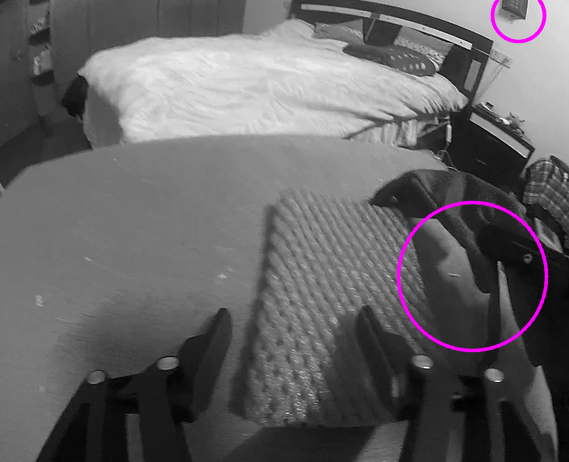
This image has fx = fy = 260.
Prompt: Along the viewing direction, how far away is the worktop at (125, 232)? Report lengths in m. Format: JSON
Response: {"value_m": 0.163}

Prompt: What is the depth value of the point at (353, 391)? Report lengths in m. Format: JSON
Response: {"value_m": 0.093}

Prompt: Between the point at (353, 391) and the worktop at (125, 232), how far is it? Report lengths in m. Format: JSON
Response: {"value_m": 0.174}

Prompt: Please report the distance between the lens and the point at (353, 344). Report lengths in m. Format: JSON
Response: {"value_m": 0.109}

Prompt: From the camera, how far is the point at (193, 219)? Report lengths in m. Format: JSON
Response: {"value_m": 0.177}

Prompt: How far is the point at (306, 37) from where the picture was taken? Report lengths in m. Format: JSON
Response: {"value_m": 1.619}

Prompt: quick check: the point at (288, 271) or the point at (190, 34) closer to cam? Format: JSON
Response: {"value": "point at (288, 271)"}

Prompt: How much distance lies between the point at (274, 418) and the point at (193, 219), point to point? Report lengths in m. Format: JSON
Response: {"value_m": 0.138}

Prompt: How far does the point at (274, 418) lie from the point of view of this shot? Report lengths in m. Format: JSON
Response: {"value_m": 0.085}

